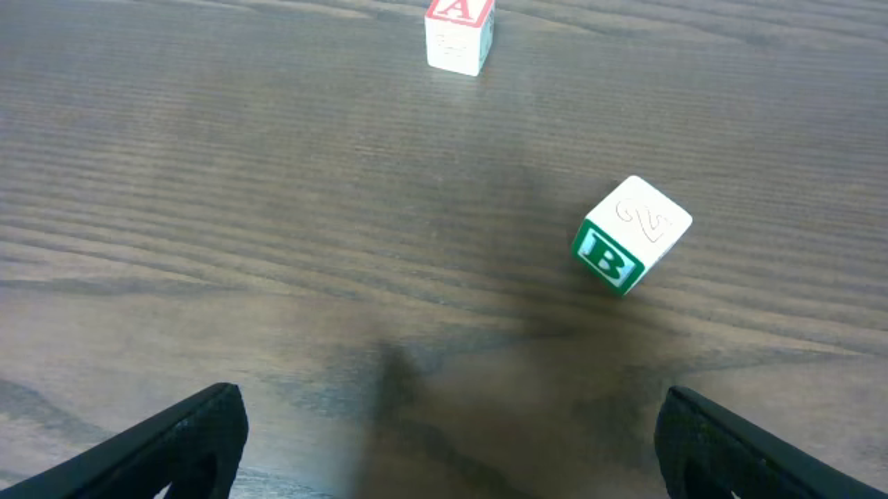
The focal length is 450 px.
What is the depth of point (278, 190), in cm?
21.7
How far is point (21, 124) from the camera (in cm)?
23.8
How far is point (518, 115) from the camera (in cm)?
23.6
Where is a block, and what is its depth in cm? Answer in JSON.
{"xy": [633, 228], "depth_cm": 17.1}
